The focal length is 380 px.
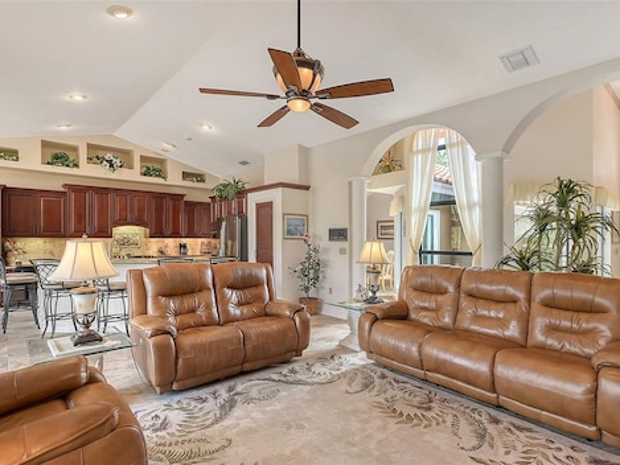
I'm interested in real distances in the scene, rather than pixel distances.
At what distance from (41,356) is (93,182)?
7.17 meters

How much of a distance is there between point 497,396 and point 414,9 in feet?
10.8

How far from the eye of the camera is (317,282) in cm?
674

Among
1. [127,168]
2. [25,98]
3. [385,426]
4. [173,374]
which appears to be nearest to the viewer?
[385,426]

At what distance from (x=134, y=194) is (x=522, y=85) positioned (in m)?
8.15

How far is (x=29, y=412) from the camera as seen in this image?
1.95m

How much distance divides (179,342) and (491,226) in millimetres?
3522

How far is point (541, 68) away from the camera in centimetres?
374

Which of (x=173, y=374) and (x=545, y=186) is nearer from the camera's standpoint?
(x=173, y=374)

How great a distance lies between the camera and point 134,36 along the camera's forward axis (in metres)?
3.90

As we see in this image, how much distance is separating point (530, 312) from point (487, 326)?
0.38 m

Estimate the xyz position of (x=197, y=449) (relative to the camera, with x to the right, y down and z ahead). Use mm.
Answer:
(-693, 1352, 2420)

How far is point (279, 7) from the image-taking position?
3.77m

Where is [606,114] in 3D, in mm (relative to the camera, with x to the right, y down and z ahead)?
(5024, -2004, 6285)

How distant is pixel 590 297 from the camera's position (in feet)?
9.42

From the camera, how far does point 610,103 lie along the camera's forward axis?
6493 millimetres

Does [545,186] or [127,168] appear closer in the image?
[545,186]

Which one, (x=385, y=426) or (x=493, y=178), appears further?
(x=493, y=178)

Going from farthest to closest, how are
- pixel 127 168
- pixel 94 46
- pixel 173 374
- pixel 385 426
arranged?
pixel 127 168 → pixel 94 46 → pixel 173 374 → pixel 385 426

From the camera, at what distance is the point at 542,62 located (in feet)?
12.0

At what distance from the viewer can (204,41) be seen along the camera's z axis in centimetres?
444

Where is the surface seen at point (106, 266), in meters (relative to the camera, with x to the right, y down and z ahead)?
(-1.53, 0.25, 2.97)

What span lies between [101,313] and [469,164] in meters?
6.07
